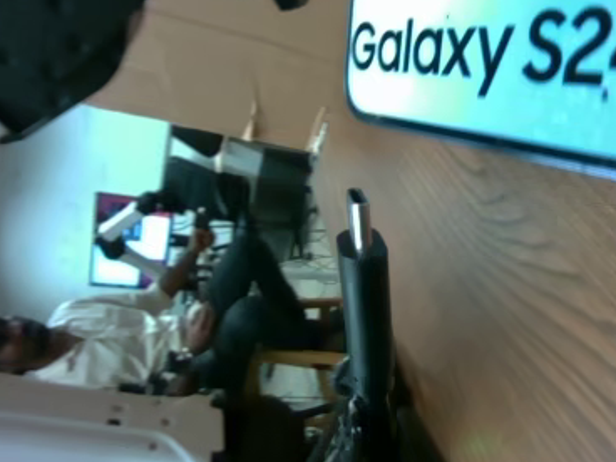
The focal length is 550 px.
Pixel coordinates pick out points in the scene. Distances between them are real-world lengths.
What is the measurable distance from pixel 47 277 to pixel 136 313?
6.656 feet

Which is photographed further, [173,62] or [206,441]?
[173,62]

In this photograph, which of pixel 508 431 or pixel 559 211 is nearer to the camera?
pixel 559 211

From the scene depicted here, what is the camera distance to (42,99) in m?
0.218

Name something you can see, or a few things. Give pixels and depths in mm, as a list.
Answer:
- phone (564, 35): 62 mm

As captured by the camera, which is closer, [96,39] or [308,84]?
[96,39]

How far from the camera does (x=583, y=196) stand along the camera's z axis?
11.33 inches

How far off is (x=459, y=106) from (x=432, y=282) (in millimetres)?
387

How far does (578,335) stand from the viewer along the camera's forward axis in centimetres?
27.9

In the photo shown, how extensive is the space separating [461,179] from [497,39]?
36.7 cm

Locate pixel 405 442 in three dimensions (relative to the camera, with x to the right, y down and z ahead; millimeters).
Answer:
(14, 30, 75)

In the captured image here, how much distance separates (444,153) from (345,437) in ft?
1.352

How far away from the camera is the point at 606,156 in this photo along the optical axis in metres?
0.057

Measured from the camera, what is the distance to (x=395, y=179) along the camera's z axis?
0.559 m

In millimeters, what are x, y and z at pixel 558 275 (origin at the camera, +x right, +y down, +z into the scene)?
(146, 26, 300)

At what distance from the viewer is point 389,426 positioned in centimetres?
8.0

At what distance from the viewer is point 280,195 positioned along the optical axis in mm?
4044

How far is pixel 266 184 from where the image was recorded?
4.030 metres
